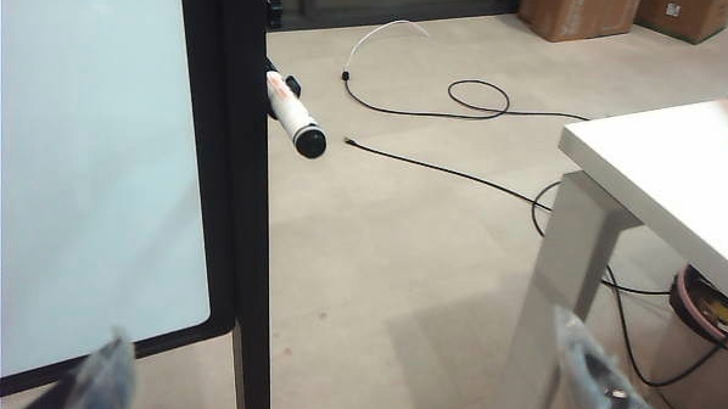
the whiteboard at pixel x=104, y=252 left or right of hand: left
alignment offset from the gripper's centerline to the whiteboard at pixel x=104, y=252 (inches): left: 6; down: 6
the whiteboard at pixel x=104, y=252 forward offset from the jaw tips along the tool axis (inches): 6
